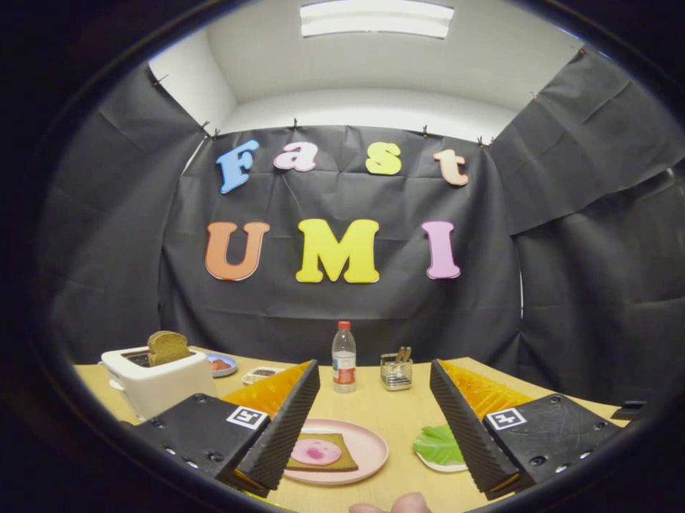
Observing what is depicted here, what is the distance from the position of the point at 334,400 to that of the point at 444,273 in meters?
0.777

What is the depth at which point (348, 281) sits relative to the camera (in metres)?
0.987

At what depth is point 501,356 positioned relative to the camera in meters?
0.815

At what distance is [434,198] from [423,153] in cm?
35.2

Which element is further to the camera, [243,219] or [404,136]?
[404,136]

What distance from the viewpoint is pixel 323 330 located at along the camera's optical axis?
3.001 ft

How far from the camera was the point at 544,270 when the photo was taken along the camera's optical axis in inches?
28.28

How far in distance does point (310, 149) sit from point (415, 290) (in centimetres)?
101.3

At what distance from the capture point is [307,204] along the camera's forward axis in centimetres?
107.4

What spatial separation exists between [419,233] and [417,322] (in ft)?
1.546

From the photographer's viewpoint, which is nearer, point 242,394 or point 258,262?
point 242,394

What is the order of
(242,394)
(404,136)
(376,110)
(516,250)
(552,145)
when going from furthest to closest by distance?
(376,110) > (404,136) > (516,250) > (552,145) > (242,394)

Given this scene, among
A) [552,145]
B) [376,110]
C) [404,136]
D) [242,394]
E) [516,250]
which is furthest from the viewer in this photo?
[376,110]

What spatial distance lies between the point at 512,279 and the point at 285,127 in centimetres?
163.5

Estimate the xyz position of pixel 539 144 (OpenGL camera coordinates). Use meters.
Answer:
(0.903, 0.649, -0.653)

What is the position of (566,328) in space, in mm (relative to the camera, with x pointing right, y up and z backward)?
(882, -346, -542)

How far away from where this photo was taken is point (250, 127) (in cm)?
130.5

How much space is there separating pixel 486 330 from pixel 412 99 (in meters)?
1.942

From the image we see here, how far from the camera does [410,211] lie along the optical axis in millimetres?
1058

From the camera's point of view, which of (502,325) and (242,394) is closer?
(242,394)

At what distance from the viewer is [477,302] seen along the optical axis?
0.913 meters

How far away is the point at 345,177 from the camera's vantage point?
3.653 feet

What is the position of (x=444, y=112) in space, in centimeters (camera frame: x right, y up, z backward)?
(71.1, 128.8, -129.5)
